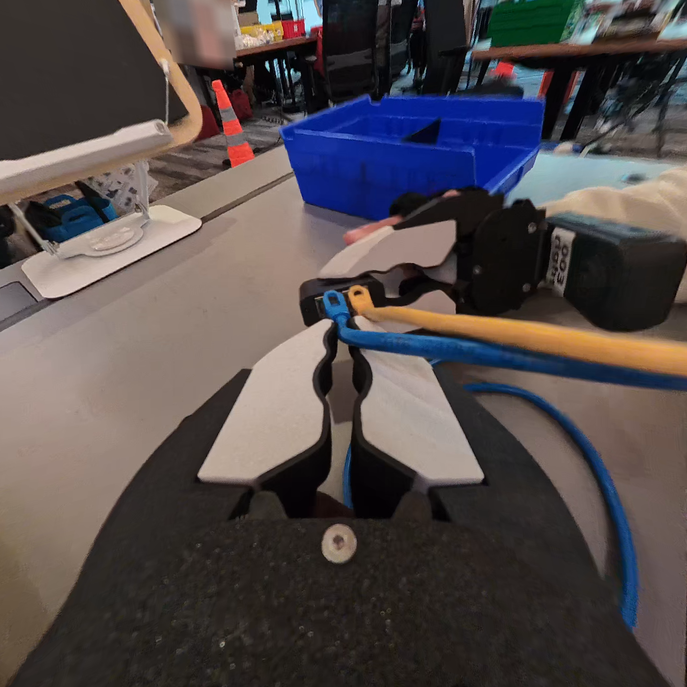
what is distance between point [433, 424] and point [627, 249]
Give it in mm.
120 millimetres.
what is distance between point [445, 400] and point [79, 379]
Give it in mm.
328 millimetres.
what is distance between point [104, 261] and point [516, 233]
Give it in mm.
496 millimetres.
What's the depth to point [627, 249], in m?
0.119 metres.
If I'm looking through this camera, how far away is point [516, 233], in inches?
7.3 inches.
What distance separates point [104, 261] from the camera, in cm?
40.2 centimetres.
